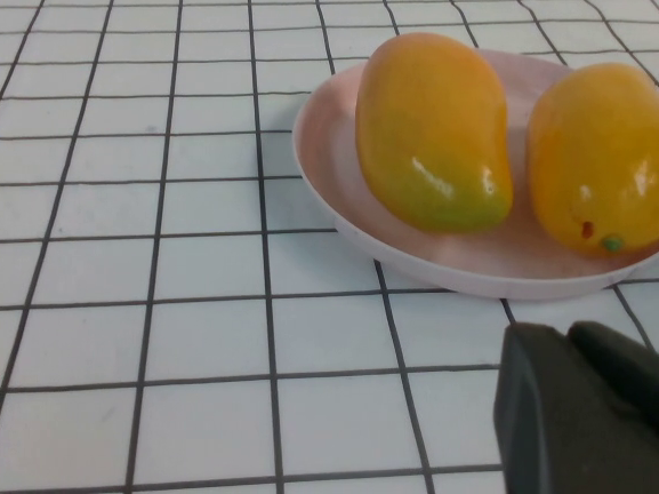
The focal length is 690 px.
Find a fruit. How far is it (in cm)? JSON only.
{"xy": [431, 102], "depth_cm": 29.0}
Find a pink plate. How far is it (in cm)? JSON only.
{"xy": [513, 260], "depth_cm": 30.1}
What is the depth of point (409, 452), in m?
0.24
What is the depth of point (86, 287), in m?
0.29
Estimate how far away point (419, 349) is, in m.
0.27
